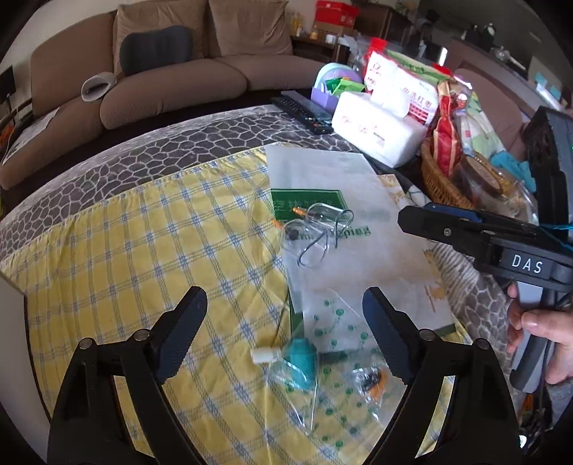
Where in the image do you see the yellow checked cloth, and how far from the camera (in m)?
[143,258], 0.200 m

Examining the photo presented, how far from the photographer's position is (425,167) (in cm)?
31.3

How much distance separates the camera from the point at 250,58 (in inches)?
36.34

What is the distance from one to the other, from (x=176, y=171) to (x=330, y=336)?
11.47 inches

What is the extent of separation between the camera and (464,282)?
23.2 centimetres

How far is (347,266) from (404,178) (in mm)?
234

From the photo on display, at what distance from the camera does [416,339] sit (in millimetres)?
65

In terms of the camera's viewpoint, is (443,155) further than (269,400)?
Yes

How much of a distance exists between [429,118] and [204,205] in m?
0.437

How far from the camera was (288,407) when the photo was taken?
0.136m

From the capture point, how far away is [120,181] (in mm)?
264

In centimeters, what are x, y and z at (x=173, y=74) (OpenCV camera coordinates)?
(-47.3, -66.8, 68.2)

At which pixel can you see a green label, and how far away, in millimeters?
(328,196), 277 millimeters

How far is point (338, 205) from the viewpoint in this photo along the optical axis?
26.9cm

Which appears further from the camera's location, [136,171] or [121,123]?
[121,123]

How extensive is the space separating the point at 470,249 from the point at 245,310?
17.7 cm

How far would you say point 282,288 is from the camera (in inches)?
8.02

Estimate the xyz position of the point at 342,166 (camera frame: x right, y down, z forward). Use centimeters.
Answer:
(8.9, -9.7, 32.0)

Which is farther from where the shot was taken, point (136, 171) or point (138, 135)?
point (138, 135)
